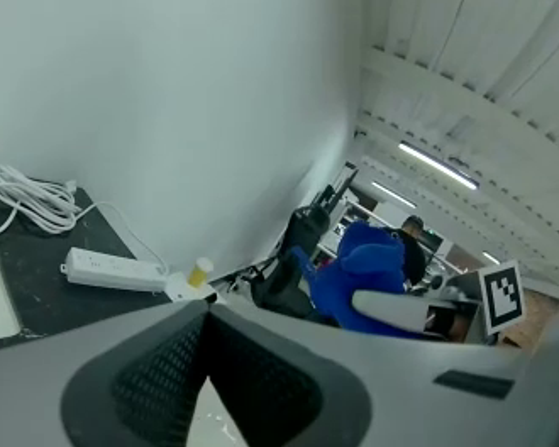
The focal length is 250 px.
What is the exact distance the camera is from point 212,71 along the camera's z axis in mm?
1139

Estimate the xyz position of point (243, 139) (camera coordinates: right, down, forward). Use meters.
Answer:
(-0.258, -0.628, 1.840)

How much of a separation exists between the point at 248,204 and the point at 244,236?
0.680 metres

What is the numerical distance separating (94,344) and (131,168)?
4.009 feet

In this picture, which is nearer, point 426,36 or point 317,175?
point 426,36

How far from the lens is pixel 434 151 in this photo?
5448mm

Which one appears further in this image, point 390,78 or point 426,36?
point 390,78

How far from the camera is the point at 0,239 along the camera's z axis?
0.371 meters

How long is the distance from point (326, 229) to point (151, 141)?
1839mm

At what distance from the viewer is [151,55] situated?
77.5 cm

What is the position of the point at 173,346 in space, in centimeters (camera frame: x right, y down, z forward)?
(-3.5, 4.5, 8.4)

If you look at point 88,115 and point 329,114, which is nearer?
point 88,115

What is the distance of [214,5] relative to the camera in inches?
34.32

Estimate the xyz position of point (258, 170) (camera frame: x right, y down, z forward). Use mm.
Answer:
(-191, -504, 2398)

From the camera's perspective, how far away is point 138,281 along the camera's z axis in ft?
1.979

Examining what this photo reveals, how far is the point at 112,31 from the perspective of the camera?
1.893 feet

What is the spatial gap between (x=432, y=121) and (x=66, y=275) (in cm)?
560.3

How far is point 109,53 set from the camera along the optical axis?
2.033 ft

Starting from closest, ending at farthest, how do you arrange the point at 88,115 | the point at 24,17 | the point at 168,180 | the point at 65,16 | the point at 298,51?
the point at 24,17
the point at 65,16
the point at 88,115
the point at 168,180
the point at 298,51

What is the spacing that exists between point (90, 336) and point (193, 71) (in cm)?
127.1

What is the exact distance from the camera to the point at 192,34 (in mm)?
880

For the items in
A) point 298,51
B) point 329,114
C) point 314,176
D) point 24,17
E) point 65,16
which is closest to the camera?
point 24,17

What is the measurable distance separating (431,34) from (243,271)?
4504 millimetres
